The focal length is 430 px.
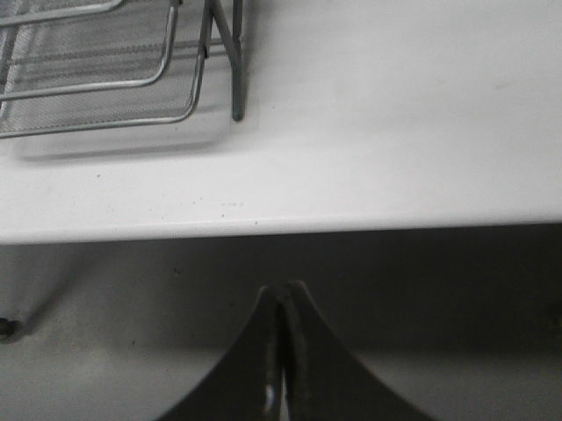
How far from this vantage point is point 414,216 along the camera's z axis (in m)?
0.353

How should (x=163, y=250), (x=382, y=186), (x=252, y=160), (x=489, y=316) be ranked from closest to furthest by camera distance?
(x=382, y=186), (x=252, y=160), (x=489, y=316), (x=163, y=250)

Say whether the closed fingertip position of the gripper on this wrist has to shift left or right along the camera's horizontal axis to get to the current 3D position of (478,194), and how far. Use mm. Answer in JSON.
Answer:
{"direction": "right", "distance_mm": 157}

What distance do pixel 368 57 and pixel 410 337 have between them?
0.808m

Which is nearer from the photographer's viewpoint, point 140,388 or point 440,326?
point 440,326

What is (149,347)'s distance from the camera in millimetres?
1170

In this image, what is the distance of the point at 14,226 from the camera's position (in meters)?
0.429

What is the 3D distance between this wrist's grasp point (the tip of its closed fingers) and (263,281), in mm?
1080

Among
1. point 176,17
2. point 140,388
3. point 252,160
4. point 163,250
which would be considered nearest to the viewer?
point 176,17

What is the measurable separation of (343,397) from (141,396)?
1213 mm

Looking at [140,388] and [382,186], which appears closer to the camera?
[382,186]

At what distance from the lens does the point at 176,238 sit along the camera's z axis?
0.399 metres

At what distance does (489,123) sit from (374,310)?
795 millimetres

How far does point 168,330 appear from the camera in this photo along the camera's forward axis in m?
1.181

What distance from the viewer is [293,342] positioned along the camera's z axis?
8.3cm

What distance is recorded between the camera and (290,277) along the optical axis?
1.167 metres

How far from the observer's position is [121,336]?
1198 mm

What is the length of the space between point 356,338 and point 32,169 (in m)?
0.846

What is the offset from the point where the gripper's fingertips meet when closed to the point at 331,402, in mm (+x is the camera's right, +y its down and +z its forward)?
(5, -3, -54)

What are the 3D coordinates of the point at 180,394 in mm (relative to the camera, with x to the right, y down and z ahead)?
(-248, 492, 1104)

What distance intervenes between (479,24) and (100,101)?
15.34 inches

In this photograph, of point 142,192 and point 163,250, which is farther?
point 163,250

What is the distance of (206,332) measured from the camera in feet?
3.792

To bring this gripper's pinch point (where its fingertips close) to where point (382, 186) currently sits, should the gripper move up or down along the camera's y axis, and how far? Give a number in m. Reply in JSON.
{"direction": "up", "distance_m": 0.044}

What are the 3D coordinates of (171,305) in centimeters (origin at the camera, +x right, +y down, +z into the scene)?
(-29.6, 29.3, 120.6)

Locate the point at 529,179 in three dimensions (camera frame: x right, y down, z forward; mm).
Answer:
(199, -17, 345)

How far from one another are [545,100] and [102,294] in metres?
1.207
